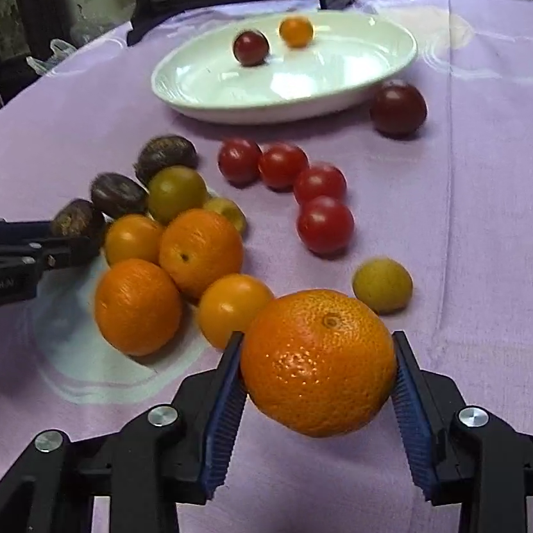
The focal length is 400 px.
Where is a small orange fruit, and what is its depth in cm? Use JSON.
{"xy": [319, 356], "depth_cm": 9.4}
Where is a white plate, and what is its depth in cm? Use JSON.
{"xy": [351, 52], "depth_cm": 38.0}
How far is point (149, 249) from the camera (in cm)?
19.5
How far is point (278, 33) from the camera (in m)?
0.426
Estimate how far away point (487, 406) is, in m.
0.144
